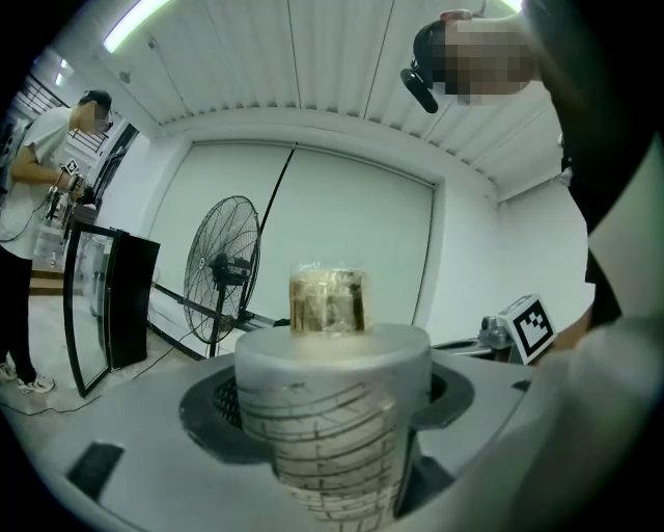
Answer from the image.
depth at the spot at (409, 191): 1.58 meters
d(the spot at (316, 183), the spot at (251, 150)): 1.01 meters
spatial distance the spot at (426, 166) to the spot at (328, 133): 1.12 meters
